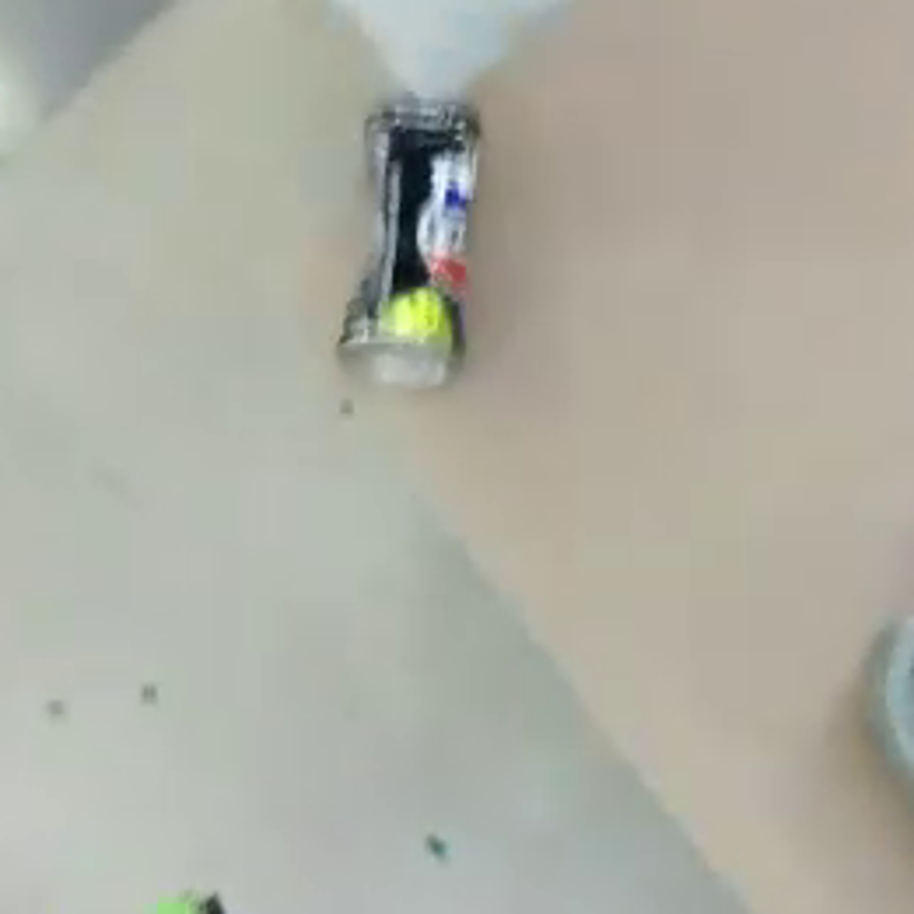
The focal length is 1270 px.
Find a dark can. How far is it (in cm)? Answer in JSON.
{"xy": [421, 232], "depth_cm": 49.7}
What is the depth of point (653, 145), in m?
0.529
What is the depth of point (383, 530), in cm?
150.1
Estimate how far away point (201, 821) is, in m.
1.496
